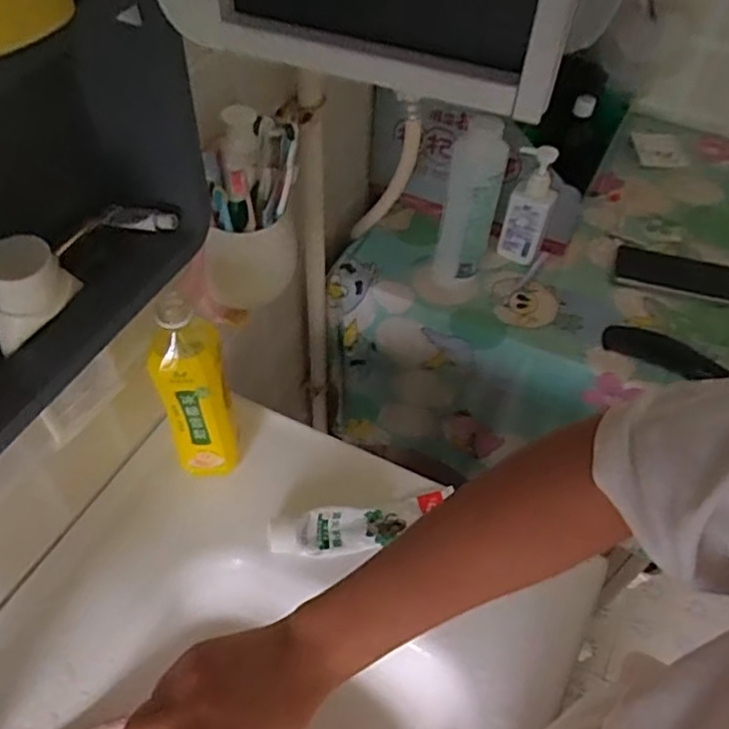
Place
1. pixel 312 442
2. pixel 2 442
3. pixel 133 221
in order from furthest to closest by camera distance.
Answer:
pixel 312 442 > pixel 133 221 > pixel 2 442

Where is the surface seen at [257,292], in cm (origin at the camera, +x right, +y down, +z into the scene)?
(-11.6, -7.0, 69.5)

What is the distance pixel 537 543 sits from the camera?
1.234ft

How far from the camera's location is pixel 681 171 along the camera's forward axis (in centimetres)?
112.1

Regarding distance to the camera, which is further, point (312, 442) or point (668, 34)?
point (668, 34)

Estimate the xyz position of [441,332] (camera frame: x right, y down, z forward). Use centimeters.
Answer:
(9.9, -3.5, 89.4)

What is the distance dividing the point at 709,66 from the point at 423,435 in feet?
2.26

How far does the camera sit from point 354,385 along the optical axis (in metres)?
1.01

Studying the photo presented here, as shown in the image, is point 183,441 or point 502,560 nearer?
point 502,560

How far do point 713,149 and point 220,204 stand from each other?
0.90m

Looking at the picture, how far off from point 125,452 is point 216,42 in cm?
40.5

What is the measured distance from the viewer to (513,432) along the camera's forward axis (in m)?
0.94

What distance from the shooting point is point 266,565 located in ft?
1.99

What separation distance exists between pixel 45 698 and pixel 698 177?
1.15m

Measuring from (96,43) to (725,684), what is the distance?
18.80 inches

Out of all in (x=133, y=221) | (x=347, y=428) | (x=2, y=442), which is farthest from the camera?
(x=347, y=428)

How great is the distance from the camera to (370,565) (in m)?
0.39

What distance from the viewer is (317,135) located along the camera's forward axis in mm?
770

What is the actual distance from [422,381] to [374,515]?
0.37 meters

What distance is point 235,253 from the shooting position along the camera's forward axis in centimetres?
63.8

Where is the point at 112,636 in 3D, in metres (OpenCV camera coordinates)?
(-0.233, 0.252, 0.559)

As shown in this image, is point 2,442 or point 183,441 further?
point 183,441

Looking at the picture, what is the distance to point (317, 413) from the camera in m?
1.07
